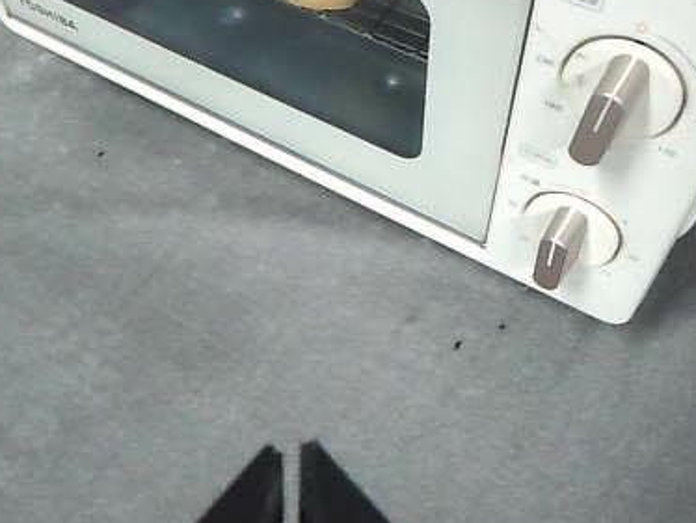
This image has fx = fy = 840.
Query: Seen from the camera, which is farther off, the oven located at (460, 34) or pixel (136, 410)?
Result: pixel (136, 410)
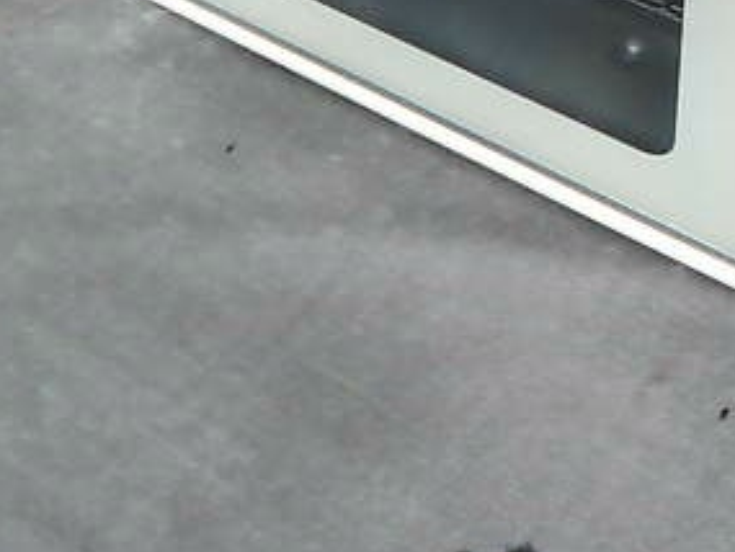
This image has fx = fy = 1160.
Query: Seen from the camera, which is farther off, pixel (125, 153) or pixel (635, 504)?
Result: pixel (125, 153)
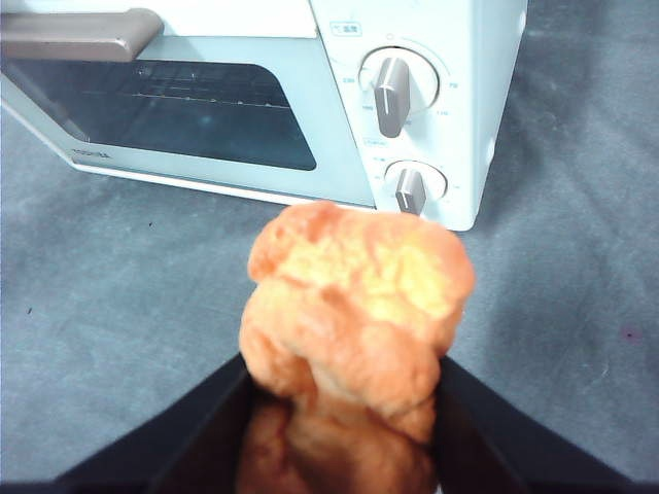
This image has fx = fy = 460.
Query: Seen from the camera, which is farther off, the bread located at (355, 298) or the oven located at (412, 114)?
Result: oven
